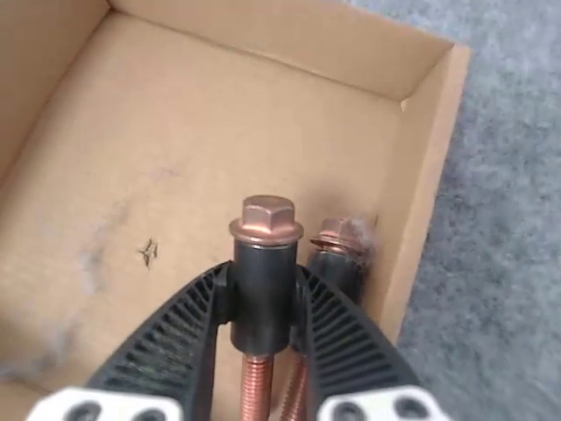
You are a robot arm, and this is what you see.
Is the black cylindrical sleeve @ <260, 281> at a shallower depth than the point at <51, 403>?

no

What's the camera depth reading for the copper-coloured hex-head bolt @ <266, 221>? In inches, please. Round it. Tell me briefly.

From the lens, the copper-coloured hex-head bolt @ <266, 221> is about 4 inches away.

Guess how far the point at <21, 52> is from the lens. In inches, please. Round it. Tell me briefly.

In this image, the depth of the point at <21, 52> is roughly 6 inches.

